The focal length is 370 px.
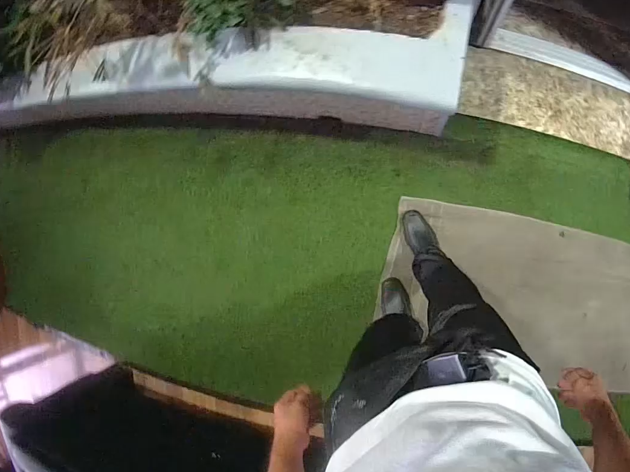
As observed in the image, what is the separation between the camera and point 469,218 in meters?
1.241

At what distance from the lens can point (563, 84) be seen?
1098 millimetres

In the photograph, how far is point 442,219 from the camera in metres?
1.258

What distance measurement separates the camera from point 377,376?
1.593 ft

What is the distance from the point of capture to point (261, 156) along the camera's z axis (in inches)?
54.77

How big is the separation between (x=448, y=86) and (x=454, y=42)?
0.130 meters

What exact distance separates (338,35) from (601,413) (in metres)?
0.988

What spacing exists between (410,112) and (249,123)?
0.631m

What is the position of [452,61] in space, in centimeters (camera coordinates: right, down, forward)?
(30.7, -43.2, 79.1)

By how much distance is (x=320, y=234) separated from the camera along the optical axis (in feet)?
4.367

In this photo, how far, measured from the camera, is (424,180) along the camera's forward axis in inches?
49.19

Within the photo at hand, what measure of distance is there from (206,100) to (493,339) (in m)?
1.103

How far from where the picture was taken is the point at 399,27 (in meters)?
0.822

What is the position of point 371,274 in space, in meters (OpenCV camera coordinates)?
(0.200, 0.136, 1.310)

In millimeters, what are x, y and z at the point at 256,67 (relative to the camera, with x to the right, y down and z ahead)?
(-172, -433, 896)

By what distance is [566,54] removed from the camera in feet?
3.519
